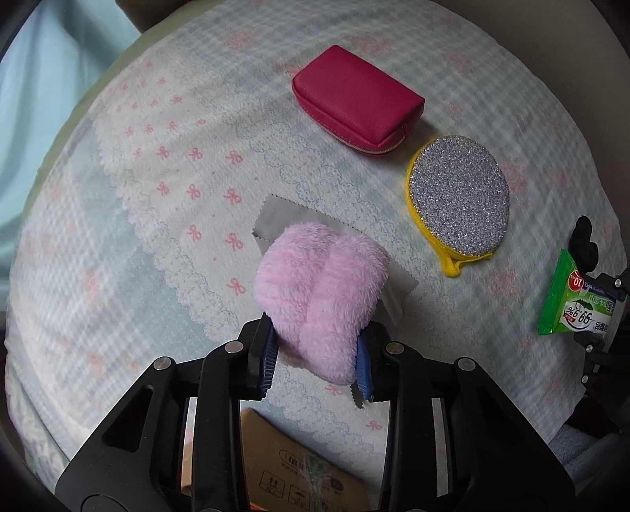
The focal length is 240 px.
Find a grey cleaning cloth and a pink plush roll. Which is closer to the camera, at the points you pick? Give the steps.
Grey cleaning cloth: at (278, 214), depth ≈ 19.1 cm
Pink plush roll: at (320, 281), depth ≈ 9.0 cm
Compare the depths: 9.0 < 19.1
Answer: pink plush roll
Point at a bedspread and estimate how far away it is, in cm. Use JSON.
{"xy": [138, 255], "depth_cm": 19.5}
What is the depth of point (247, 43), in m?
0.208
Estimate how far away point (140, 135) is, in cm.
20.4
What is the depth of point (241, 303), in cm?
18.9
